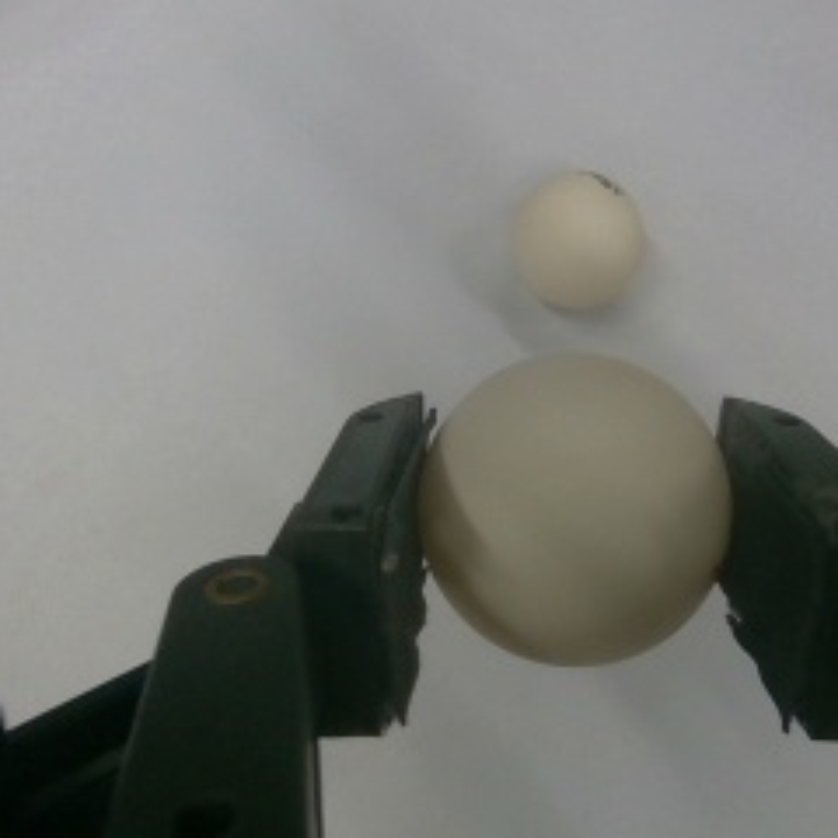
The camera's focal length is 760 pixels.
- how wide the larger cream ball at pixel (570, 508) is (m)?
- The larger cream ball at pixel (570, 508) has a width of 0.037 m.
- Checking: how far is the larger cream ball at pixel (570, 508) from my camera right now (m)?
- The larger cream ball at pixel (570, 508) has a depth from the camera of 0.086 m.
